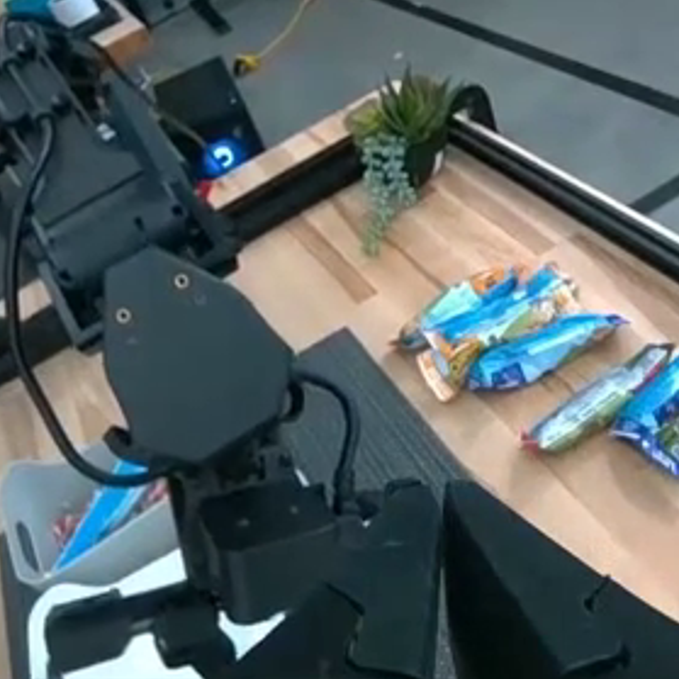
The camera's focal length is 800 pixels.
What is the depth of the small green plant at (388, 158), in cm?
80.4
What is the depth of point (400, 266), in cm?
76.6
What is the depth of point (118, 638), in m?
0.325
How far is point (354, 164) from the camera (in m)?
0.910
